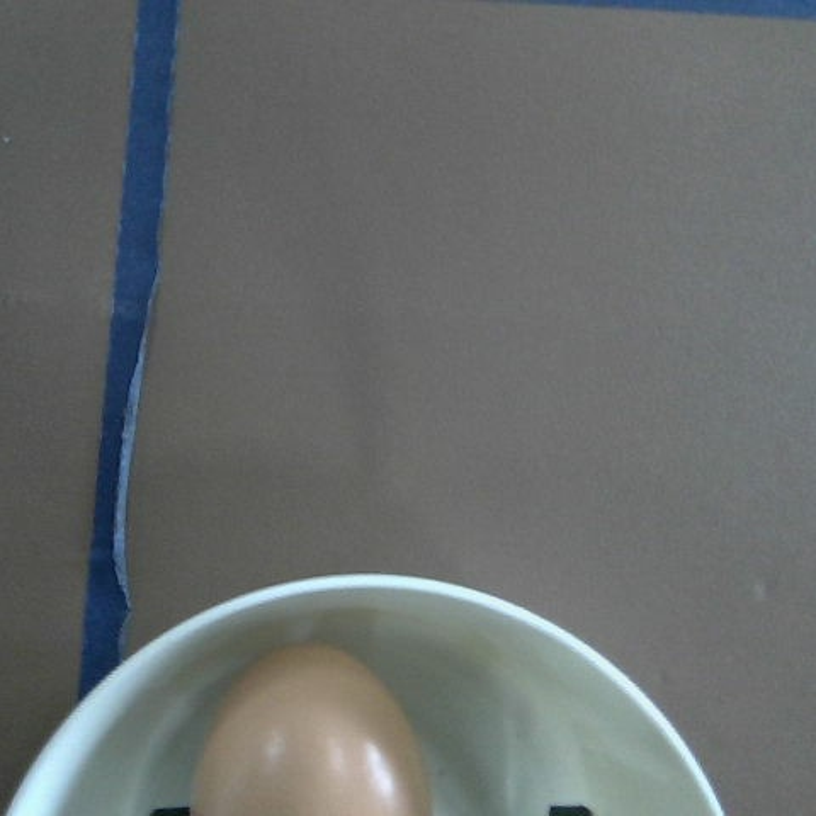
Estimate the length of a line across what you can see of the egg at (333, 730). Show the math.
Physical span ~ 3.7 cm
Opposite edges: (213, 730), (412, 730)
Span in the image = 412 - 213 = 199 px
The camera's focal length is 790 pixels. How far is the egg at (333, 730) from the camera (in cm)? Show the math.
Distance from the camera = focal length * physical span / span in the image = 790 * 3.7 / 199 = 14.7 cm
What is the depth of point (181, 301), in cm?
18.1
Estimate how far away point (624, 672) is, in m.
0.17
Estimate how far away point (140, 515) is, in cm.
17.7
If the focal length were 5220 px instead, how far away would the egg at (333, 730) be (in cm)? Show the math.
Distance from the camera = focal length * physical span / span in the image = 5220 * 3.7 / 199 = 97.1 cm
